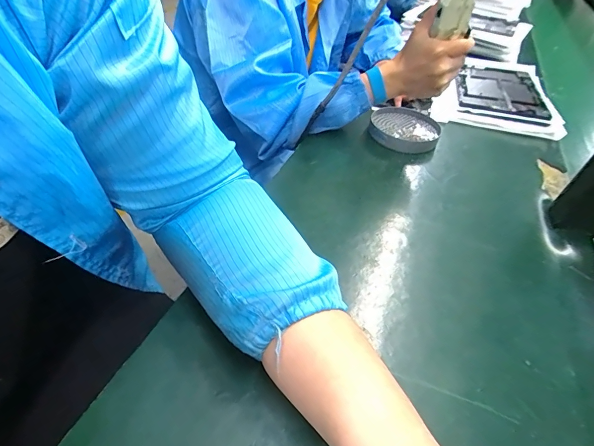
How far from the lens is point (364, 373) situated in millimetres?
242

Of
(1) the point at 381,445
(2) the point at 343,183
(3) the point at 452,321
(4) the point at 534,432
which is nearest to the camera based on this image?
(1) the point at 381,445

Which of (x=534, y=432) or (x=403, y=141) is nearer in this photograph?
(x=534, y=432)

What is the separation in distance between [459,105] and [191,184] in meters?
0.591

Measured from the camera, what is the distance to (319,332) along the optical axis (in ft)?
0.849

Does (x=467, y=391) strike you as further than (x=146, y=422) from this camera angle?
Yes

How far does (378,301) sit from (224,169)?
19.9 centimetres

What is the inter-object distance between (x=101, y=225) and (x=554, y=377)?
0.411 m

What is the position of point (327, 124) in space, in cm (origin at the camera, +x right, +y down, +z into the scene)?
(4.6, -15.2, 56.5)

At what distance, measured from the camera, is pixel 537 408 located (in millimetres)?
308

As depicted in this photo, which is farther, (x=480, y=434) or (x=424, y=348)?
(x=424, y=348)

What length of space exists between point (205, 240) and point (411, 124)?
0.464m

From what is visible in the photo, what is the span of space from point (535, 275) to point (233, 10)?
1.736ft

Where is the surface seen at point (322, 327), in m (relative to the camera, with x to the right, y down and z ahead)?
(0.018, 0.075, 0.262)

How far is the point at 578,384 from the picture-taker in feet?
1.064

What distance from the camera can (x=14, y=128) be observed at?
0.192 meters

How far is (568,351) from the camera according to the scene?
34.9 cm

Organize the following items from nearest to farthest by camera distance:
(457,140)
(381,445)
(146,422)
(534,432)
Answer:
(381,445) → (146,422) → (534,432) → (457,140)

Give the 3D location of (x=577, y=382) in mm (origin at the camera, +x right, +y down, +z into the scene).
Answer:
(240, 137, 326)

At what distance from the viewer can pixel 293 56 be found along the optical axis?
59.3cm

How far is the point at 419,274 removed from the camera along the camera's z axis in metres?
0.397

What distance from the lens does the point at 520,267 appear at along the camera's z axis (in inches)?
16.46

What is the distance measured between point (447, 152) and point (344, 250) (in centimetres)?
31.2
